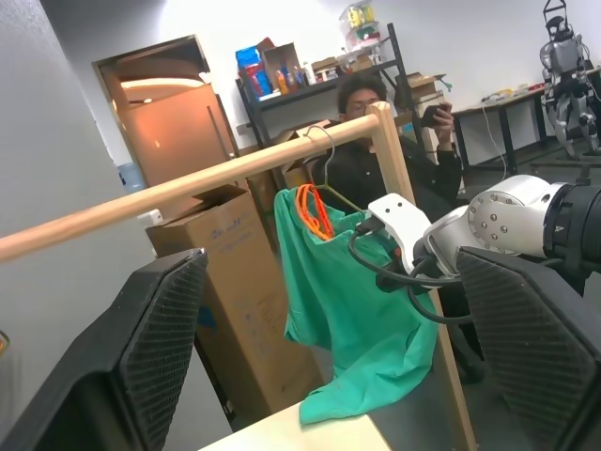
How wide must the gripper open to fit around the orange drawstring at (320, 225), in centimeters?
about 4.1 cm
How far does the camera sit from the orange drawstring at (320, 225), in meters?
about 0.548 m
